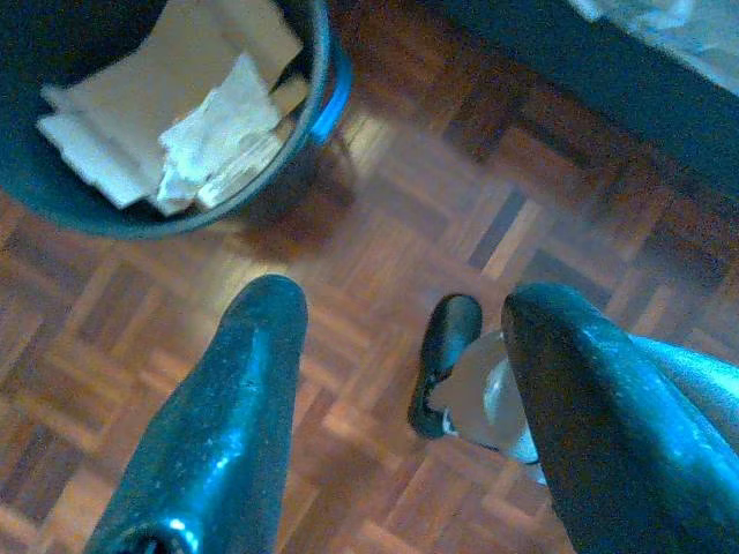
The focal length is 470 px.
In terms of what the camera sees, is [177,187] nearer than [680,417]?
No

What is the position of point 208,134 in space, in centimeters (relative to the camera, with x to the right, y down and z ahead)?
(-17.2, -14.8, 48.6)

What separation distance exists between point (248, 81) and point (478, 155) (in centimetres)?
33.0

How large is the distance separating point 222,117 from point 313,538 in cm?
55.8

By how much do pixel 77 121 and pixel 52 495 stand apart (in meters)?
0.514

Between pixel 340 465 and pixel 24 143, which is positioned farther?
pixel 340 465

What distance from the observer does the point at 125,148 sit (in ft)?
1.562

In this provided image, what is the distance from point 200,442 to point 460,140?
0.655 meters

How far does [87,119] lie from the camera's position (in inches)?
18.23

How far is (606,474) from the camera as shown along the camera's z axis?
0.063 metres

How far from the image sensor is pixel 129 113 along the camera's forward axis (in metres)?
0.487

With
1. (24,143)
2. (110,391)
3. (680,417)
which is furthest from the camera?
(110,391)

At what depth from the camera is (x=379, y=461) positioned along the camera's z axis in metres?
0.643

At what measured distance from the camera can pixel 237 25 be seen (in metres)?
0.470

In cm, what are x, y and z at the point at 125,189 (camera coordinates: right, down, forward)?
(-23.5, -8.1, 44.0)

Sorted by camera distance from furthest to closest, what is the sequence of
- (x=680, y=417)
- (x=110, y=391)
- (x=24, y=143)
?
(x=110, y=391), (x=24, y=143), (x=680, y=417)

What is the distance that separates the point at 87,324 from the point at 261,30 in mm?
464

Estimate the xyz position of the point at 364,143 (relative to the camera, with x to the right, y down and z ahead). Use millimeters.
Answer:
(-12, -185, 657)

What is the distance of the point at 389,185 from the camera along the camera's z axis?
65.5cm

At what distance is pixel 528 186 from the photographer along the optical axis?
2.157 ft

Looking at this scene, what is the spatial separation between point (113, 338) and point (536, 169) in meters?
0.639

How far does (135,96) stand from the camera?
49.1cm
